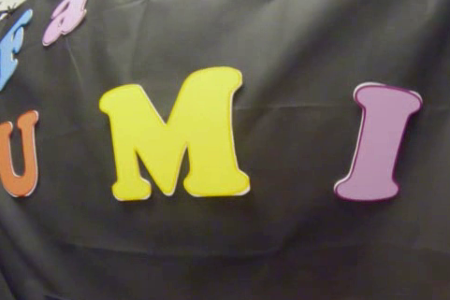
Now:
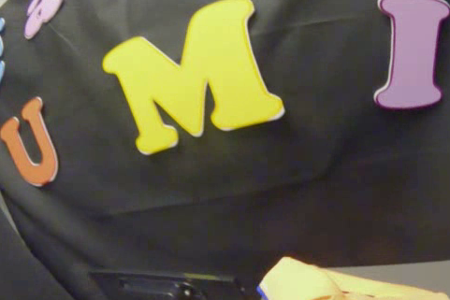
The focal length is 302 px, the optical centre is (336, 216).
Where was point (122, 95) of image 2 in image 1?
[109, 137]
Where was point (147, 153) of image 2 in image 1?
[120, 199]
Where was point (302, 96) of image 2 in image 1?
[268, 177]
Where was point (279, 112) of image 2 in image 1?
[244, 189]
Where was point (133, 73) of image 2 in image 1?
[123, 119]
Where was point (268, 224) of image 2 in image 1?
[218, 289]
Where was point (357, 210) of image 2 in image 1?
[303, 289]
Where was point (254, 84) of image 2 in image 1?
[228, 158]
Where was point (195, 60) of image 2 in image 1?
[180, 122]
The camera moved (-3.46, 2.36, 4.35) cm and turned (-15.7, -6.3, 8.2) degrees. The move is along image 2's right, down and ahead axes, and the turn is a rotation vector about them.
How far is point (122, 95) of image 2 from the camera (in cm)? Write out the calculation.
Same point in image 1: (109, 137)
Lens distortion: too large to triangulate
Depth by eye ≈ 50.8 cm
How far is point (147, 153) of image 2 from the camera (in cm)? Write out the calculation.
Same point in image 1: (120, 199)
Lens distortion: too large to triangulate
Depth by eye ≈ 60.5 cm
